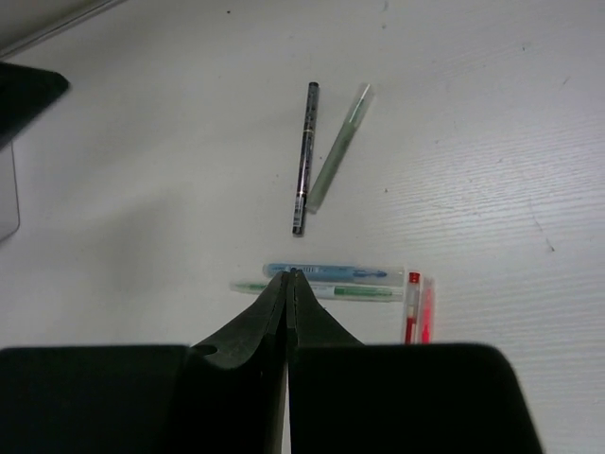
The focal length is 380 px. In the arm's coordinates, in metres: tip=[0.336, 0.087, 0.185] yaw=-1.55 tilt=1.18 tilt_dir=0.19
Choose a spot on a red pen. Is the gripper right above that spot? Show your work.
Red pen: at (412, 293)
Spot straight below the gripper: (376, 304)
Gap right in the image ~ 0.028 m
Gap up in the image ~ 0.006 m
Image right, in the arm's axes = (cos(yaw), sin(yaw)) = (cos(-1.55), sin(-1.55)) = (0.021, -1.000)
Image up, in the arm's axes = (-sin(yaw), cos(yaw)) = (1.000, 0.021)
Move = gap right * image right + gap up * image up = 0.028 * (0.021, -1.000) + 0.006 * (1.000, 0.021) = (0.007, -0.028) m
Target = tip + move = (0.336, 0.087) + (0.007, -0.028) = (0.343, 0.059) m
Length of the move = sqrt(0.007**2 + (-0.028)**2) = 0.029 m
Lined up (within 0.02 m)? 0.029 >= 0.02, so no
